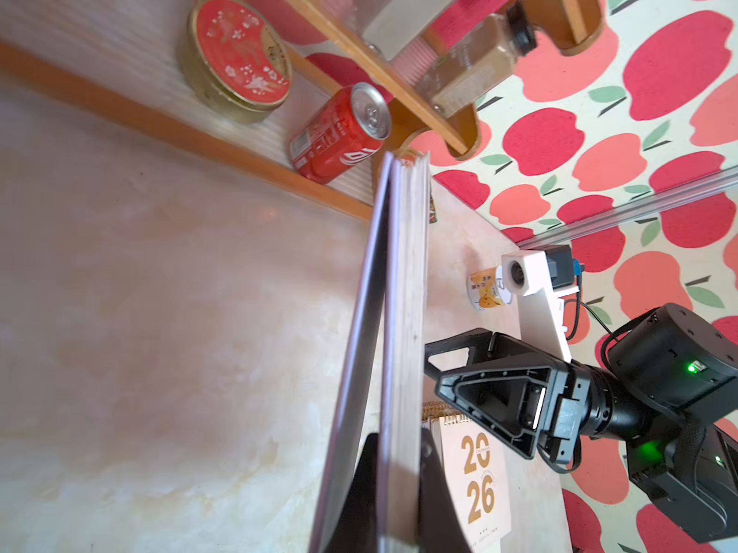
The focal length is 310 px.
Check which of the pink calendar located at (479, 483) and pixel (731, 219) is farther from the camera.
Answer:
pixel (731, 219)
does pixel (508, 509) sit further than 30 cm away from the lens
Answer:
Yep.
So how far away from us is pixel (627, 87) in this picture (cm)? Number only.
Answer:
48.1
Say how far the pink calendar located at (479, 483) is from pixel (668, 177). Give it in cm. Number only.
Answer:
77.7
